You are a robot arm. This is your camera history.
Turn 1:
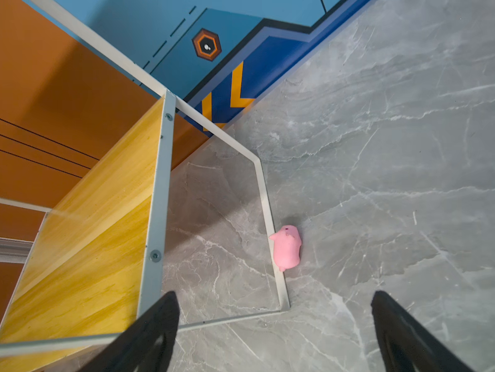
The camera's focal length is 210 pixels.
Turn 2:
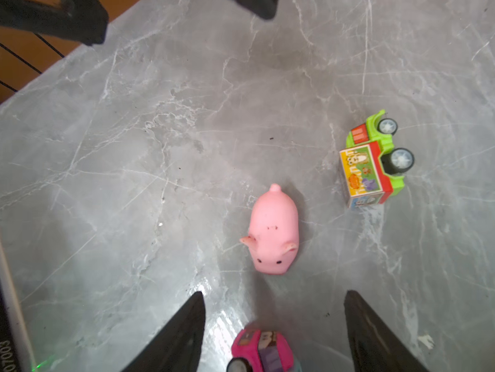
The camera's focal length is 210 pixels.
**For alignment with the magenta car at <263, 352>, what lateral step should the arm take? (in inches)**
I'd say 0.2 in left.

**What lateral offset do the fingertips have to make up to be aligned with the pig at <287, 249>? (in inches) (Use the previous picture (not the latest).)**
For the pig at <287, 249>: 0.6 in right.

